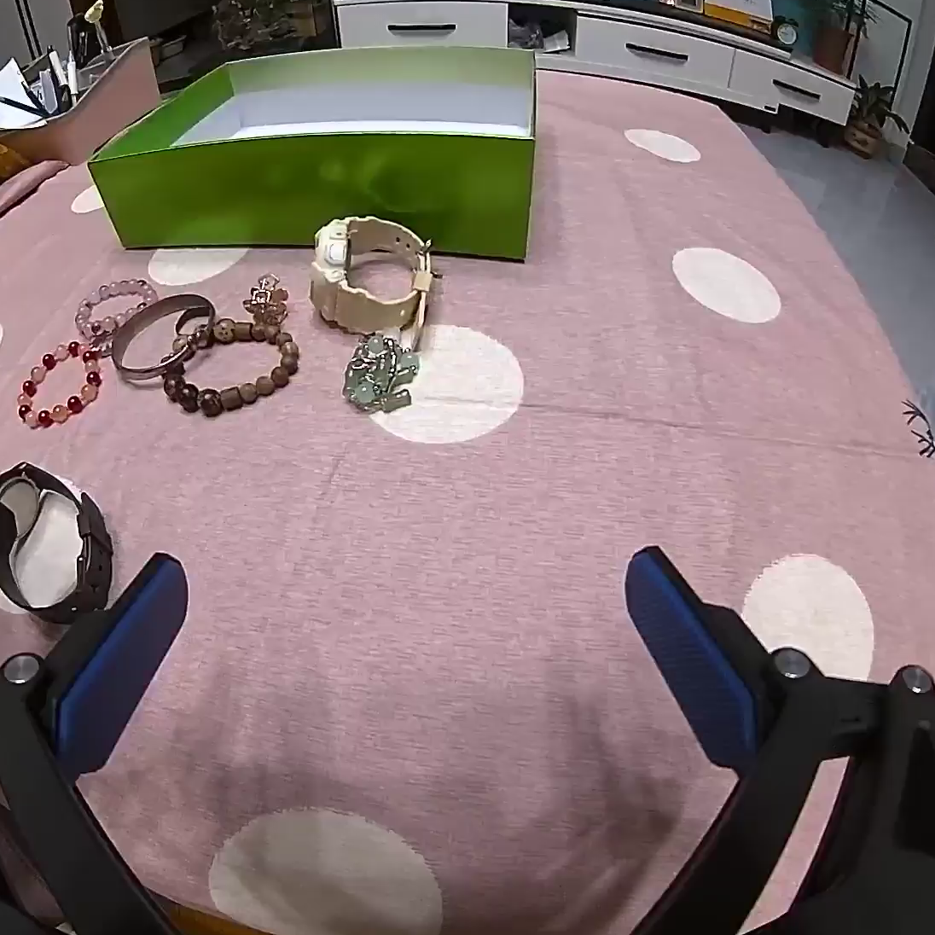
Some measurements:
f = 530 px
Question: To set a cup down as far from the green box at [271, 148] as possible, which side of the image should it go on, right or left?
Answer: right

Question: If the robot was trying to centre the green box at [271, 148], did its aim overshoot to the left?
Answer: no

